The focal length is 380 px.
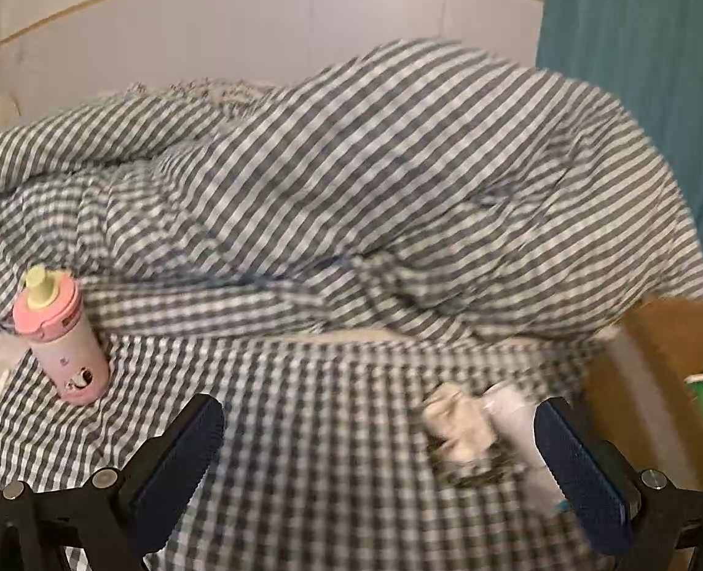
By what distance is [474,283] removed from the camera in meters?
0.39

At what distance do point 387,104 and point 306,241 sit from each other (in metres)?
0.16

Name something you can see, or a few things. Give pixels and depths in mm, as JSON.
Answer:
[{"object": "cardboard box", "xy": [657, 362], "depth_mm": 222}, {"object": "crumpled white cloth", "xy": [458, 420], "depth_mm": 303}, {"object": "heaped checked duvet", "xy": [362, 190], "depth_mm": 359}, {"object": "white tube", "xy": [522, 436], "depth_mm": 304}, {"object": "pink bottle", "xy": [64, 347], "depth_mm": 299}]

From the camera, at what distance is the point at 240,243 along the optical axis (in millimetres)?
363

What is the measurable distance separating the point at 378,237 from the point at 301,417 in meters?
0.20

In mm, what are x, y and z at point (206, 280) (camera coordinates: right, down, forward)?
(-160, -6, 396)

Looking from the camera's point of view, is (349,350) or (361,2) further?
(361,2)

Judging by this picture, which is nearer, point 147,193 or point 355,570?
point 355,570

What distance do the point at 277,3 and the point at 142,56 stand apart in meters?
0.48

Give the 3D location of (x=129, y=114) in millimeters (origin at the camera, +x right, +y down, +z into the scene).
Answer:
(-303, -229, 409)

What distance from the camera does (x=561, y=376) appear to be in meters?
0.38

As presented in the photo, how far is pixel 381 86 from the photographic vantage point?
322 mm

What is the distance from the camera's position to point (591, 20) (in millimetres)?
895

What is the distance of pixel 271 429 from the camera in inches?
13.37

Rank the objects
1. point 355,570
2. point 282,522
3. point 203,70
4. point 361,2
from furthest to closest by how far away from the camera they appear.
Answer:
point 203,70, point 361,2, point 282,522, point 355,570

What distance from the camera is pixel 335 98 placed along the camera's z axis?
12.54 inches

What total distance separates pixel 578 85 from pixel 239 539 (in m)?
0.65

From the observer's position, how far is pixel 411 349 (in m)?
0.43
